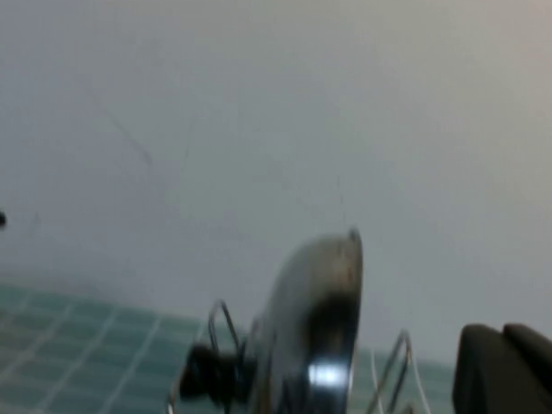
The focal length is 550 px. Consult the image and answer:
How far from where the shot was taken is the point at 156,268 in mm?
654

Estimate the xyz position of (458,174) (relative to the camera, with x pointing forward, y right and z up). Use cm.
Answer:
(59.7, 19.7, 3.5)

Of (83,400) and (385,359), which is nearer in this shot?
(83,400)

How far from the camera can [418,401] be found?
0.61 meters

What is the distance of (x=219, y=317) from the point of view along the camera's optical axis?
2.212 feet

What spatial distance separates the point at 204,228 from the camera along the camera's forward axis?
2.080ft

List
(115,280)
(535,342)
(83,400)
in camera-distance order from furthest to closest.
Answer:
(115,280) → (83,400) → (535,342)

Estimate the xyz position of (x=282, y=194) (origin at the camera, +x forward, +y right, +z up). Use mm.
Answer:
(616, 8, 14)

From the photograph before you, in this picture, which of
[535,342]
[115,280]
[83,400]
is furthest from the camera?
[115,280]

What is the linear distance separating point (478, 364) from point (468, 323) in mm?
603

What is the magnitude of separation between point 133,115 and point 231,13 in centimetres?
15.1

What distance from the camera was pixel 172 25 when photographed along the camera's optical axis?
1.851 ft

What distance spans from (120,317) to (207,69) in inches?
12.06

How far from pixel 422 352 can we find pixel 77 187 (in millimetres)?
454

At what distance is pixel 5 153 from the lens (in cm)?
61.7

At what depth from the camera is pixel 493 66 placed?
1.828 ft

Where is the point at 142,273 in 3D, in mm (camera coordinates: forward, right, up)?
(657, -159, -80)

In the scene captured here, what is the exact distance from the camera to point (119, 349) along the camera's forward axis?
0.59 metres

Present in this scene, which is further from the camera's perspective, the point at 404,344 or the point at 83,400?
the point at 404,344

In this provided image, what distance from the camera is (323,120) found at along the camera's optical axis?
1.923 ft

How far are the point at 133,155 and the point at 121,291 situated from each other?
0.17 meters

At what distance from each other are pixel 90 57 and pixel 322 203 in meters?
0.29
